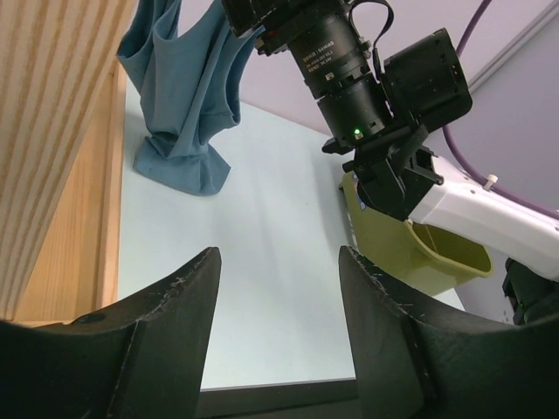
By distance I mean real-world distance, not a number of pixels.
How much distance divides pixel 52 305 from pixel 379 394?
0.418 m

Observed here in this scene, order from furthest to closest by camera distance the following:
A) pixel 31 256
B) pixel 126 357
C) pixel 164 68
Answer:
pixel 164 68 > pixel 31 256 > pixel 126 357

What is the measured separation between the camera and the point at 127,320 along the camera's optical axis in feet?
0.239

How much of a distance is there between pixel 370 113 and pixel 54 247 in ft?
1.330

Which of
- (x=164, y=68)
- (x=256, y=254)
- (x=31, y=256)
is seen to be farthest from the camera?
(x=256, y=254)

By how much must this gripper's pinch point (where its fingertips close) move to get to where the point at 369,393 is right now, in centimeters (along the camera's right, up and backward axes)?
(2.8, -3.4, 5.0)

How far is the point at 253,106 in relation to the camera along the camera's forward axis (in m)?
0.932

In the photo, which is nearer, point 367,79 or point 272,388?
point 367,79

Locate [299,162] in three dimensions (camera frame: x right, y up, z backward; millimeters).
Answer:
(50, 130, -886)

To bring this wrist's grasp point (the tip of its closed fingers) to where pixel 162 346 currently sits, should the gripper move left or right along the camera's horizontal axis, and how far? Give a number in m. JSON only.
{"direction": "left", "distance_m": 0.025}

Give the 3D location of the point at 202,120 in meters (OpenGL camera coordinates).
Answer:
(-0.121, 0.144, -0.535)

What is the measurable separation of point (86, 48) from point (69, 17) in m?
0.013

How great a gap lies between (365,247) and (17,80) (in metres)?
0.689

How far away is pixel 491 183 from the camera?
1.131ft

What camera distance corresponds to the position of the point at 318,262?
69.9cm

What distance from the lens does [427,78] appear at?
0.280m

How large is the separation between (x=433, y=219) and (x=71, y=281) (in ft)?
1.389

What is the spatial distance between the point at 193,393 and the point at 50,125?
15.3 cm

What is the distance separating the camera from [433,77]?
0.279 meters

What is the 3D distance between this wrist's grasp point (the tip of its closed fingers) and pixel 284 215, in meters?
0.580

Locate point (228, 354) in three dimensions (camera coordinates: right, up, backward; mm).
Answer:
(-72, -199, -483)

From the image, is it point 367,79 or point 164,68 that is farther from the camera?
point 164,68

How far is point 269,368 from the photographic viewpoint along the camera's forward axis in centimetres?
50.6

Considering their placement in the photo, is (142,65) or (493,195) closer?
(493,195)

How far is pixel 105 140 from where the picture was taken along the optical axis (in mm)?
574

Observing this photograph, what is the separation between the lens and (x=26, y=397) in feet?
0.141

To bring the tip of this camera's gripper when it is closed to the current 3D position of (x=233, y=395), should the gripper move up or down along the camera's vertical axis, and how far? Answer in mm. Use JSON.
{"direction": "down", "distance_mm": 224}
